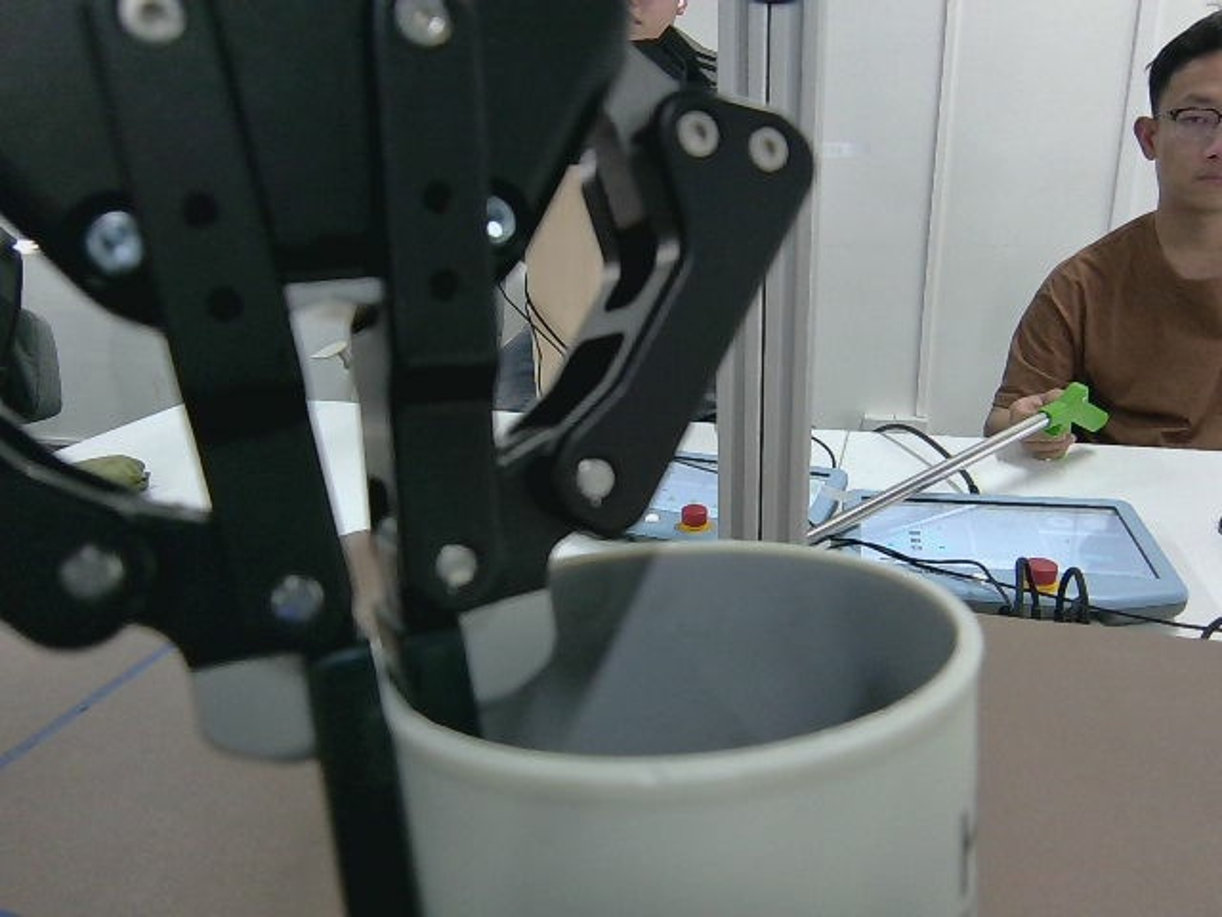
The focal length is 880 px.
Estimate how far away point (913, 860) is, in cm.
9.7
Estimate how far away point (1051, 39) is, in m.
2.095
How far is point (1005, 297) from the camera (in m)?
2.319
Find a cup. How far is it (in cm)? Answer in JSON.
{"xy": [762, 763], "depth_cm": 8.7}
